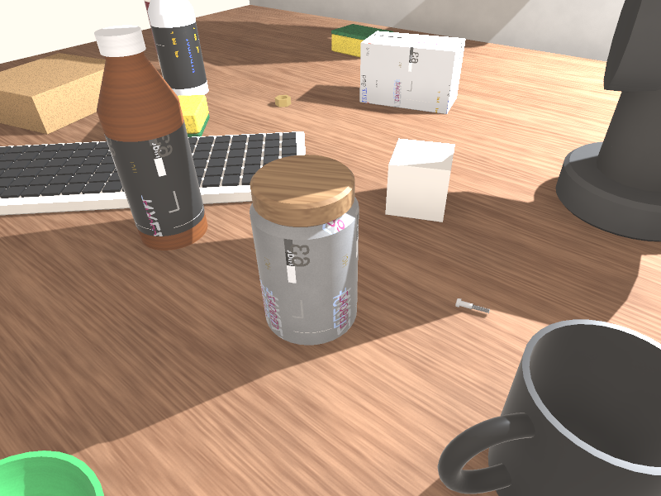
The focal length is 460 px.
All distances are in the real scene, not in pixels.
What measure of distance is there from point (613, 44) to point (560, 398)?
0.31 m

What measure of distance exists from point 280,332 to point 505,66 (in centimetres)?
66.3

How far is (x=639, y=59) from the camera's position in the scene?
12.94 inches

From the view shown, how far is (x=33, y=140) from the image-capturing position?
574mm

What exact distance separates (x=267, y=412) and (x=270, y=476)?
37 millimetres

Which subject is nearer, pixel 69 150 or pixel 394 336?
pixel 394 336

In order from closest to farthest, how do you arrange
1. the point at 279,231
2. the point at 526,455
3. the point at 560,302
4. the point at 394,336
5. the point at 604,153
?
the point at 526,455 → the point at 279,231 → the point at 394,336 → the point at 560,302 → the point at 604,153

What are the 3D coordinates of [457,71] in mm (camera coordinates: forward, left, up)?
(605, -167, 232)

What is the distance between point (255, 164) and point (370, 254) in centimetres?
17.2

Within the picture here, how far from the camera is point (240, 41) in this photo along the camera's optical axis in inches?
36.21

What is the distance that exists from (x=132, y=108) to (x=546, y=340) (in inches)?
11.64

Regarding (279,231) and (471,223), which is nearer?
(279,231)

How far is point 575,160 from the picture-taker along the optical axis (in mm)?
429

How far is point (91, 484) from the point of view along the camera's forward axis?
0.22 metres

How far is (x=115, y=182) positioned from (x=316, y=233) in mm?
294

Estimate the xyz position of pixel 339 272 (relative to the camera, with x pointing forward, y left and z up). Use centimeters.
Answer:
(27.1, -0.5, -1.4)

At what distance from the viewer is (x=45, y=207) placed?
437 millimetres

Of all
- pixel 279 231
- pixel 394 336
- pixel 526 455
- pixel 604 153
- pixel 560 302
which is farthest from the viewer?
pixel 604 153

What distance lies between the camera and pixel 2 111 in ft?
1.96

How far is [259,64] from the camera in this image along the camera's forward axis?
2.628ft

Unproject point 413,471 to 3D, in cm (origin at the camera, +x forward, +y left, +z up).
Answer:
(24.1, -4.3, -11.7)

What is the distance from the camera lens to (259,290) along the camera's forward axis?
0.35m
